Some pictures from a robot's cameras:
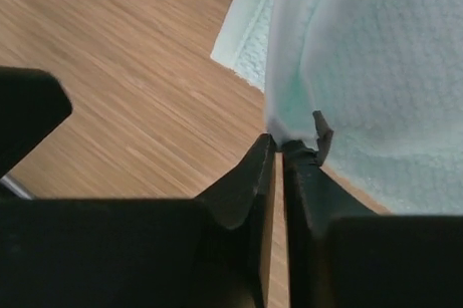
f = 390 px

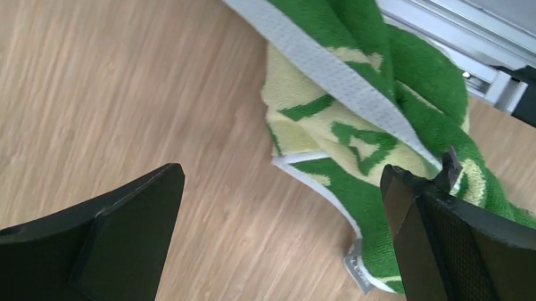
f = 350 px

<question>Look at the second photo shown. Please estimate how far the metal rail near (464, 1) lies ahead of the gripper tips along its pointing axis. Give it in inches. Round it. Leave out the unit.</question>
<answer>6</answer>
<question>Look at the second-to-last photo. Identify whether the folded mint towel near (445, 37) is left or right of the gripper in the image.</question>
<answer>right</answer>
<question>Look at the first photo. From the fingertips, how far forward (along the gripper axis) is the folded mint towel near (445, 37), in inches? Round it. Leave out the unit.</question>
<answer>1</answer>
